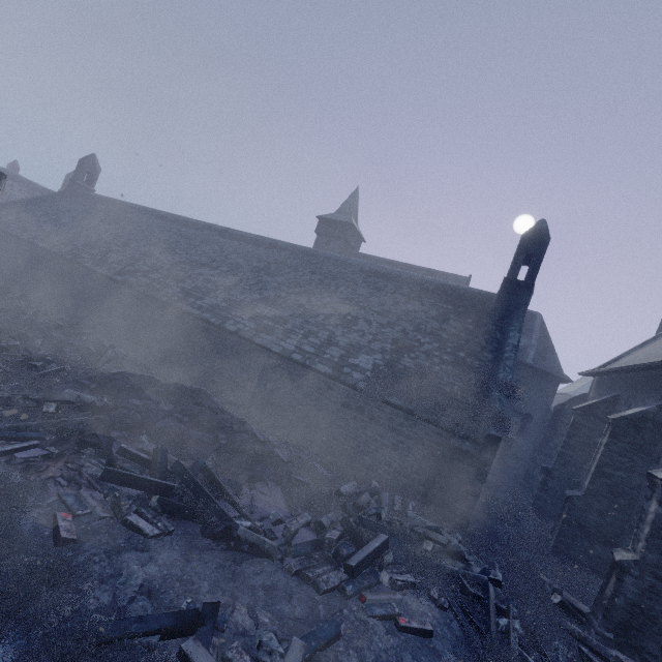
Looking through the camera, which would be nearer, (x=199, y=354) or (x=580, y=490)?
(x=580, y=490)

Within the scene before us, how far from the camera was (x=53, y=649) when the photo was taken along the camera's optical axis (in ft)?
11.8

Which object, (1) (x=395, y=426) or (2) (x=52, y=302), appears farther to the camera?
(2) (x=52, y=302)

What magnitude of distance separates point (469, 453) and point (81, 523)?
9.35 m

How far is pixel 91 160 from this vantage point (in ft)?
113

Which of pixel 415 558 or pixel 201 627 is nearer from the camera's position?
pixel 201 627

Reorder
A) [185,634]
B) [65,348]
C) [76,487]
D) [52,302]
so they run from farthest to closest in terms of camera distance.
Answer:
[52,302] → [65,348] → [76,487] → [185,634]

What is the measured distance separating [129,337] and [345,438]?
13.2m

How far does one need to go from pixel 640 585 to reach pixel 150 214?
34259 mm

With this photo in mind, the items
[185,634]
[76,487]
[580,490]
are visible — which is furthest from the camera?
[580,490]

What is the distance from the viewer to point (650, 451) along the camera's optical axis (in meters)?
9.94

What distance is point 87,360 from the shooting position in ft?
38.2

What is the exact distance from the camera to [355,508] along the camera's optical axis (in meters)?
8.02

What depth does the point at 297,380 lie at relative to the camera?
13.1 m

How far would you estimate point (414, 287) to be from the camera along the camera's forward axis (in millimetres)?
17406

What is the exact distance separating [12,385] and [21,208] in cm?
3205

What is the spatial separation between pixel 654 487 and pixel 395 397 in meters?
6.47

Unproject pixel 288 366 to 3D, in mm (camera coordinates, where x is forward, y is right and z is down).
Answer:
(13398, -1738, 1445)

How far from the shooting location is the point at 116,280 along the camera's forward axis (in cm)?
1870

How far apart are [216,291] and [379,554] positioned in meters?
14.4

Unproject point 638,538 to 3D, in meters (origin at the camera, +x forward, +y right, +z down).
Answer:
(6.86, 6.38, 4.30)

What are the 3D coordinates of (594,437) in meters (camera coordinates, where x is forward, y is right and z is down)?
(13.89, 11.05, 4.45)

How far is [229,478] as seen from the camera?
746cm
